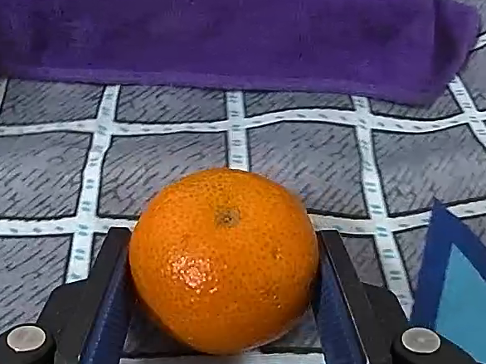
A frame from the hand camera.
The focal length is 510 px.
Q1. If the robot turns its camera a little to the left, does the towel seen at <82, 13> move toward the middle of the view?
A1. Yes.

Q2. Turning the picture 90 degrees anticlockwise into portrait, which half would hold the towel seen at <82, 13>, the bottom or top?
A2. Bottom.

